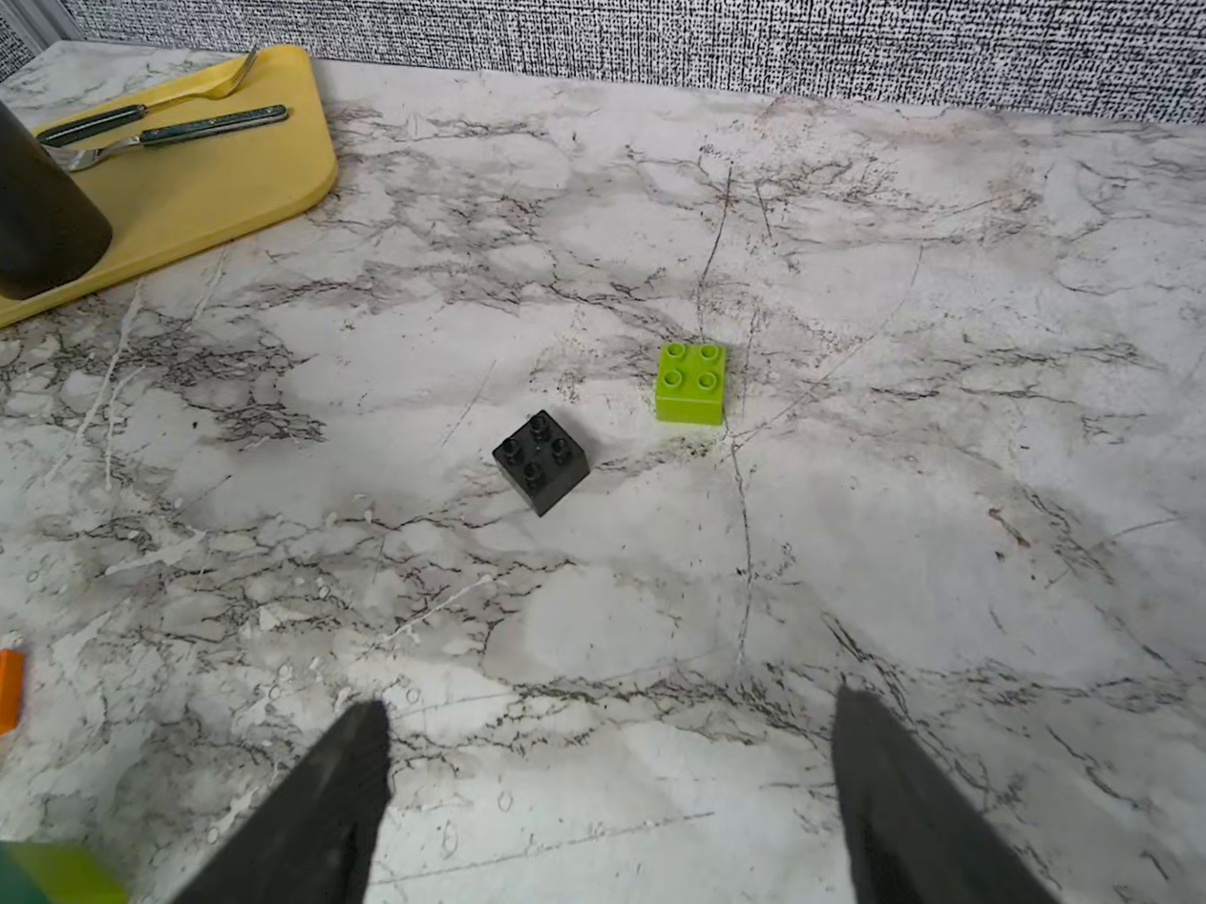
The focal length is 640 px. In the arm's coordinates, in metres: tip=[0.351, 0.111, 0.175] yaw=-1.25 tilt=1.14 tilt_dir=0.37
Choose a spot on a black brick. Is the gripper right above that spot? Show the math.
Black brick: at (539, 460)
Spot straight below the gripper: (664, 849)
Gap right in the picture ≈ -0.049 m
Gap up in the picture ≈ 0.138 m
Picture right, in the arm's axes = (cos(yaw), sin(yaw)) = (cos(-1.25), sin(-1.25)) = (0.315, -0.949)
Picture up, in the arm's axes = (-sin(yaw), cos(yaw)) = (0.949, 0.315)
Move = gap right · picture right + gap up · picture up = -0.049 · (0.315, -0.949) + 0.138 · (0.949, 0.315) = (0.116, 0.090) m
New position = tip + move = (0.351, 0.111) + (0.116, 0.090) = (0.467, 0.201) m
Length of the move = √(0.116² + 0.090²) = 0.147 m
Lined up (within 0.02 m)? 0.147 ≥ 0.02, so no
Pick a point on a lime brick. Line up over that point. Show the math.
Lime brick: at (693, 382)
Spot straight below the gripper: (664, 849)
Gap right in the picture ≈ 0.024 m
Gap up in the picture ≈ 0.171 m
Picture right, in the arm's axes = (cos(yaw), sin(yaw)) = (cos(-1.25), sin(-1.25)) = (0.315, -0.949)
Picture up, in the arm's axes = (-sin(yaw), cos(yaw)) = (0.949, 0.315)
Move = gap right · picture right + gap up · picture up = 0.024 · (0.315, -0.949) + 0.171 · (0.949, 0.315) = (0.170, 0.031) m
New position = tip + move = (0.351, 0.111) + (0.170, 0.031) = (0.521, 0.142) m
Length of the move = √(0.170² + 0.031²) = 0.173 m
Lined up before moving (within 0.02 m)? 0.173 ≥ 0.02, so no
